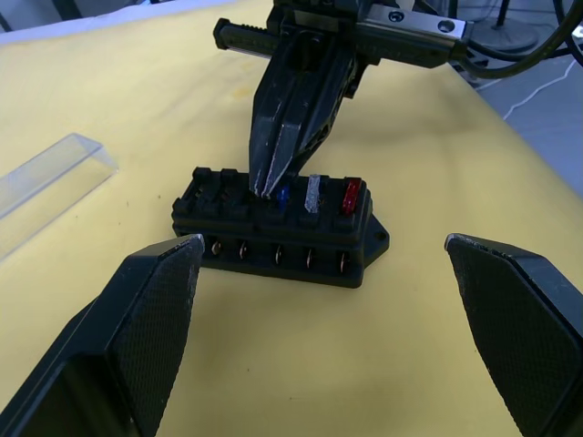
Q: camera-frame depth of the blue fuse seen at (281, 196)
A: 15 centimetres.
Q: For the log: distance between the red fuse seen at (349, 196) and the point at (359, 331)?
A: 5 centimetres.
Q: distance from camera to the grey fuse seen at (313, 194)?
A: 14 centimetres.
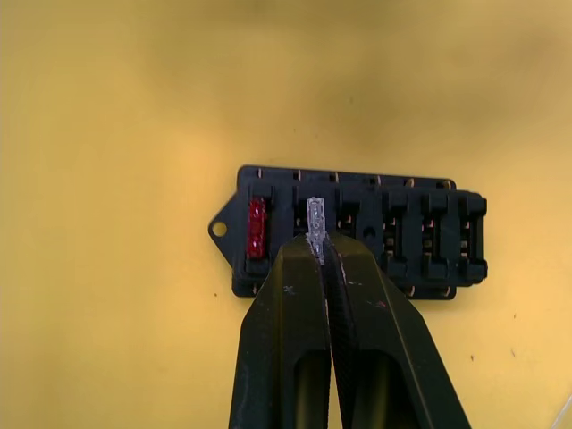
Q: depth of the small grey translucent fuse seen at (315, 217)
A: 11 centimetres.
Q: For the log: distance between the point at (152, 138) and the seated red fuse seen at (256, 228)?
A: 6 centimetres.
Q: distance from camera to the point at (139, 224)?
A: 13 centimetres.
